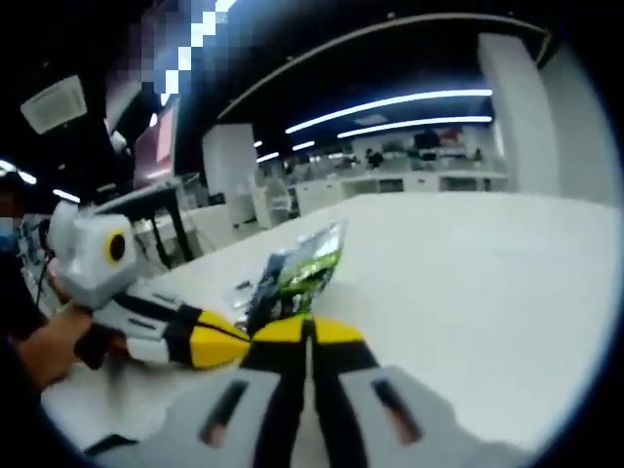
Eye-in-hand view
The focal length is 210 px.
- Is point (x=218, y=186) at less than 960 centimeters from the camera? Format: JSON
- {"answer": true}
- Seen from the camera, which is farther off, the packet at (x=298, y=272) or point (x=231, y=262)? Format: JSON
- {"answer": "point (x=231, y=262)"}
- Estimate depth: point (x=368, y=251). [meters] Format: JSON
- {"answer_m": 0.303}
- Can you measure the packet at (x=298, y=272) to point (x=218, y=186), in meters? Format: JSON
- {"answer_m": 4.623}
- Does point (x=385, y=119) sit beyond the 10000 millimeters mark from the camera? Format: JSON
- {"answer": false}
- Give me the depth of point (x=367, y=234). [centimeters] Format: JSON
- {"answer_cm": 38.0}
